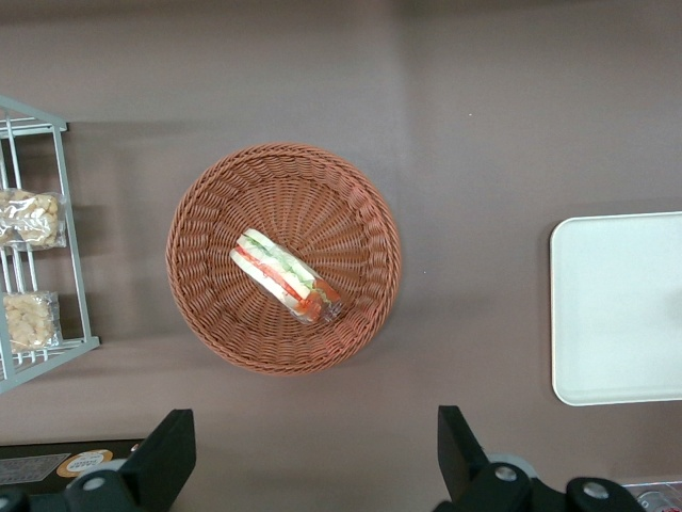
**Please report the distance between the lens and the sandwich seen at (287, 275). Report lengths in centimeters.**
Roughly 47.7 cm from the viewpoint.

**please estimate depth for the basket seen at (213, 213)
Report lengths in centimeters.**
Maybe 55.0 cm.

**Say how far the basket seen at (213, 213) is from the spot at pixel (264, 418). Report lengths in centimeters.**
The distance is about 29.8 cm.

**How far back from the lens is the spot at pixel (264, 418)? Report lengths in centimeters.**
Depth: 59.3 cm.

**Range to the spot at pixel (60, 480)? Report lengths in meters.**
0.501 m, roughly.

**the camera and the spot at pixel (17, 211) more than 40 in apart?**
nope

